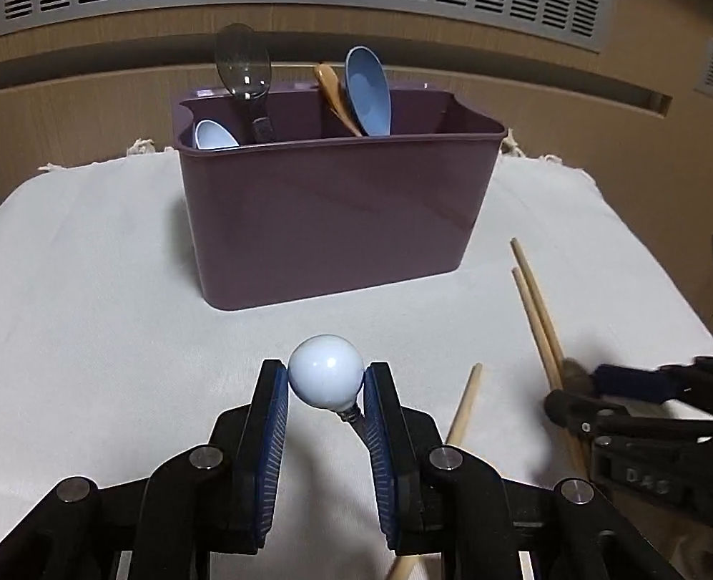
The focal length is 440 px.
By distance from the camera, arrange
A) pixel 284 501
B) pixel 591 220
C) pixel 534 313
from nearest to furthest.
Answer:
pixel 284 501
pixel 534 313
pixel 591 220

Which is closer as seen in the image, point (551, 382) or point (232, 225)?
point (232, 225)

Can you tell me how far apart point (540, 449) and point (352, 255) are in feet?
0.495

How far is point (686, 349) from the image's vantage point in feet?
0.882

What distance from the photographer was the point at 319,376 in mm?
112

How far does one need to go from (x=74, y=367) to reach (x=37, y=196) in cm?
19.8

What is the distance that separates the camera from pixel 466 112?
0.863ft

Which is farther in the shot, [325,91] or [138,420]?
[325,91]

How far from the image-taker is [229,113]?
0.236m

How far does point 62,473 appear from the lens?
0.159 metres

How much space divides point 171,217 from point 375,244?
6.18 inches

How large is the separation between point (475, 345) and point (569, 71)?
32.0 centimetres

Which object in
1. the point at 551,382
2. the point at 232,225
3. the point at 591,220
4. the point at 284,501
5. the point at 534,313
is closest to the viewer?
the point at 284,501

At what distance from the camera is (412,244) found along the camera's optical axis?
26.6 cm

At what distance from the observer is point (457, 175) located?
0.241m

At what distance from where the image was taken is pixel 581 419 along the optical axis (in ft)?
0.613

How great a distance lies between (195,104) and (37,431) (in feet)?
0.657

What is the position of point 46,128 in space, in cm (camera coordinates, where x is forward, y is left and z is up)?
(30.8, 28.3, 14.4)

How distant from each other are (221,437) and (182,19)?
0.328 metres

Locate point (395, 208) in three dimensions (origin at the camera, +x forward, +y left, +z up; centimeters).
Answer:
(24.0, -2.2, 4.5)

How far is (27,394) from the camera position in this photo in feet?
0.596

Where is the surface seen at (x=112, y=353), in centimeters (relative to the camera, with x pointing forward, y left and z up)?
(21.3, 13.3, -3.7)

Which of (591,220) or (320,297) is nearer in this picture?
(320,297)
